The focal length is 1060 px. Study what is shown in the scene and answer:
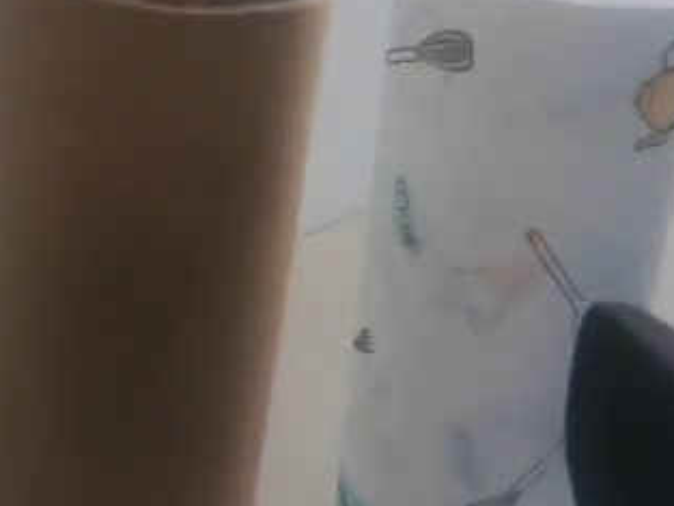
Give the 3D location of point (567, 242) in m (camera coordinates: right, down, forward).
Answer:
(0.055, -0.003, 0.259)

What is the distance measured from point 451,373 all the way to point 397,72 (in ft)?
0.264

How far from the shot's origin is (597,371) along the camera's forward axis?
0.365 feet

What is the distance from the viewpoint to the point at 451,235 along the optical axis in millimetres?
266

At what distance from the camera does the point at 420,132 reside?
0.850 feet

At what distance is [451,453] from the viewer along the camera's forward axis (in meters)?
0.295

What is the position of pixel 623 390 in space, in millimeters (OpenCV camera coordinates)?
(27, 13, 106)

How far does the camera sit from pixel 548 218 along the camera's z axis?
0.838 feet

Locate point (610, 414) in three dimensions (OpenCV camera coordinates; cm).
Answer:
(2.7, 1.6, 10.9)

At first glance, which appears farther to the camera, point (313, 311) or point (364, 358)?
point (313, 311)

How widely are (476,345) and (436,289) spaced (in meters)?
0.018

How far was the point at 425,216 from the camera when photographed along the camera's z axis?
269 mm

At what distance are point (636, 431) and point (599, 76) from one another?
147 mm

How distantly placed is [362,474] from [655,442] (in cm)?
22.7

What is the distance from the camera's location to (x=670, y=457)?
98 mm

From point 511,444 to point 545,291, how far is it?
48mm

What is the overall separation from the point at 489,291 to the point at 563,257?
2.0 centimetres

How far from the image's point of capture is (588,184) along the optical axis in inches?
9.88

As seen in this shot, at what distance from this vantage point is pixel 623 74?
237mm
